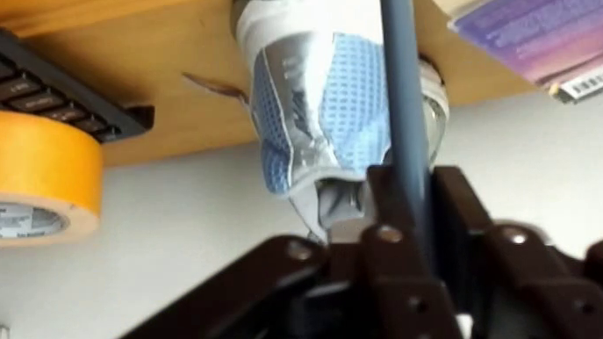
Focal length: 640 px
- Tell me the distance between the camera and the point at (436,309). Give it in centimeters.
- 9.8 cm.
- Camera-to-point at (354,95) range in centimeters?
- 27.9 cm.
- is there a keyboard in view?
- Yes, a black one.
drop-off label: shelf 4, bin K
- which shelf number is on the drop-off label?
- Shelf 4
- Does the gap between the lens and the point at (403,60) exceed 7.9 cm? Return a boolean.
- True
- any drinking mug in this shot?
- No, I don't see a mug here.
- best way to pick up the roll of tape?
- Grip it across its outer sides without squeezing hard enough to crush the core.
